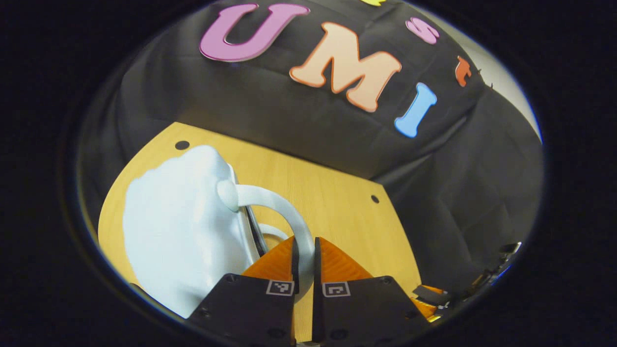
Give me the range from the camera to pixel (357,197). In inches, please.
25.0 in

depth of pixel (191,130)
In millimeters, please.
480 mm

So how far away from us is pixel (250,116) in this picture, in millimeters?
482 mm

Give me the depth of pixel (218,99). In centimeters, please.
41.4 cm

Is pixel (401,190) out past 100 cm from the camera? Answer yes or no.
no

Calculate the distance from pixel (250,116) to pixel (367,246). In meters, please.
0.636 m

